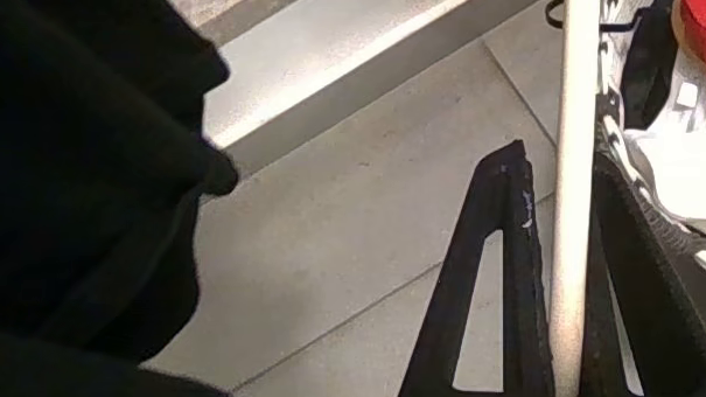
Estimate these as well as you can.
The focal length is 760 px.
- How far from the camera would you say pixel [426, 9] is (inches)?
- 35.3 in
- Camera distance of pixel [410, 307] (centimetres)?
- 86.7 cm
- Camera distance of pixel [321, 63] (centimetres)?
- 90.6 cm
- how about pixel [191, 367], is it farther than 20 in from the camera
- yes
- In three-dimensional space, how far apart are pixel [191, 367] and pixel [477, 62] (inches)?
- 19.7 in
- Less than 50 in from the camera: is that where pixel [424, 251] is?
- yes
